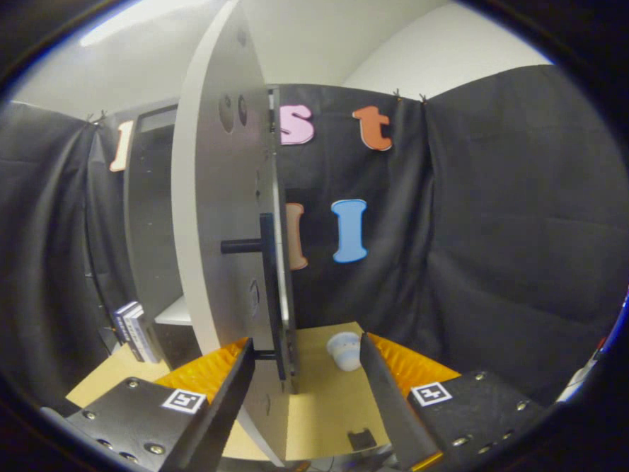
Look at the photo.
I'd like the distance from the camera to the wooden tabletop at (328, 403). 47 centimetres
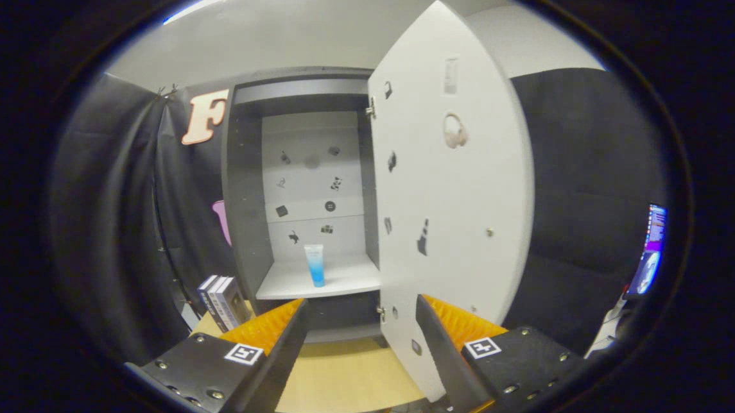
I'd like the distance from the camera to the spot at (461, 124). 20 centimetres
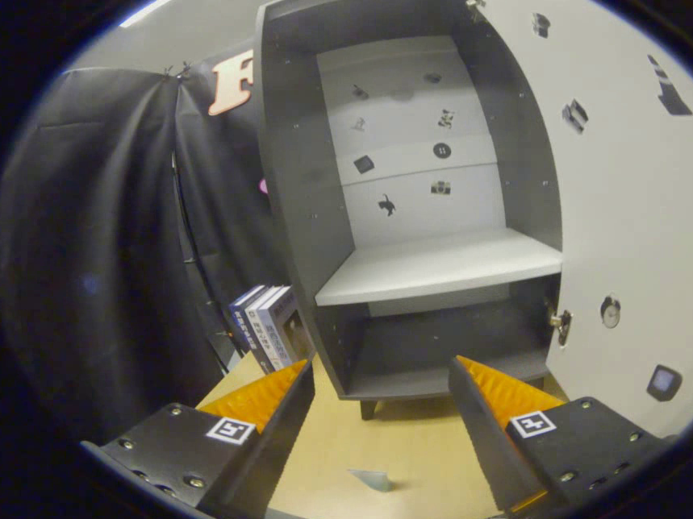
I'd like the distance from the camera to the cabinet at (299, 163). 36 centimetres
